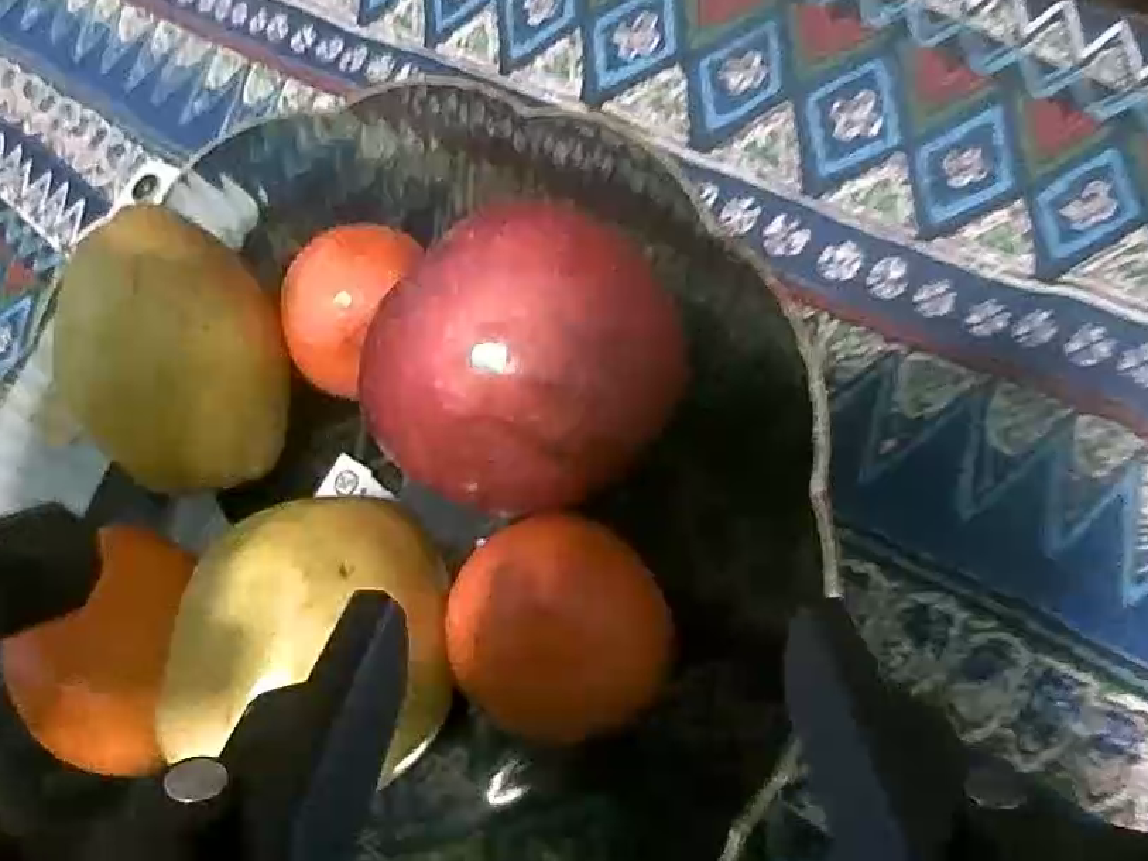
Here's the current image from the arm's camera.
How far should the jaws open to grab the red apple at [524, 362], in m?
roughly 0.067 m
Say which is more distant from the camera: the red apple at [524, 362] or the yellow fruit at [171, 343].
the yellow fruit
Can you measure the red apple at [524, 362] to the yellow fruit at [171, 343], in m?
roughly 0.094 m
